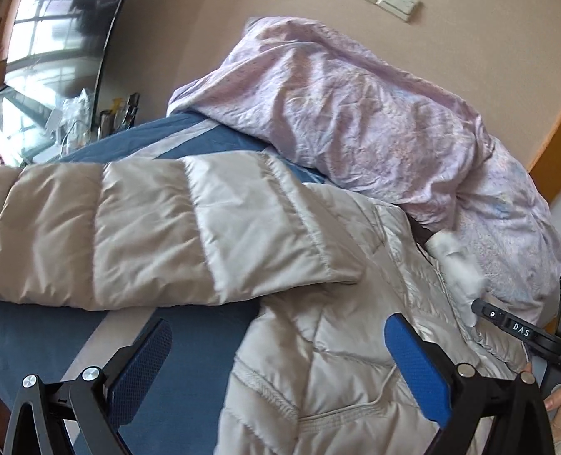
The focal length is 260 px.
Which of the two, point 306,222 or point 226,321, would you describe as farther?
point 306,222

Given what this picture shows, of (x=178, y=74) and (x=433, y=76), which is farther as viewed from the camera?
(x=178, y=74)

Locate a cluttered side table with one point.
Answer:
(51, 111)

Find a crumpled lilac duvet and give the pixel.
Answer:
(363, 111)

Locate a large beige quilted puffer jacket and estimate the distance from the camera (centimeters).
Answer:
(343, 369), 16.7 centimeters

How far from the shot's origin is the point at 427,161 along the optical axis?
0.44 metres

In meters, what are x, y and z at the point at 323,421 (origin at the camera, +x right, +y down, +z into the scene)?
(0.028, 0.126, 0.130)

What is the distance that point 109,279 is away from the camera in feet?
0.49

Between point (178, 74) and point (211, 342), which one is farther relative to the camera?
point (178, 74)

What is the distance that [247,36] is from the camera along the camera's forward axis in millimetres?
461

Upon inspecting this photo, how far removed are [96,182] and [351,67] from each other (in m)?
0.50

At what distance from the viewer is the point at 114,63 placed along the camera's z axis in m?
0.62

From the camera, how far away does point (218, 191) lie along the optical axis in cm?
24.4

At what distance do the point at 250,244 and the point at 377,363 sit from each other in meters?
0.15

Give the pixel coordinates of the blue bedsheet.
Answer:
(51,341)

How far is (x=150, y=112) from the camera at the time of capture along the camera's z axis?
0.72 metres

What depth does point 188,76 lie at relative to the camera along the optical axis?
0.64 m

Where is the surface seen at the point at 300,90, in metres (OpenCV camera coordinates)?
(0.038, -0.258, 0.432)

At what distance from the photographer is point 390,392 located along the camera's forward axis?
15.9cm

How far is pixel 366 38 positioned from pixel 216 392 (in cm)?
71.5

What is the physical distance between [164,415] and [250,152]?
284 millimetres
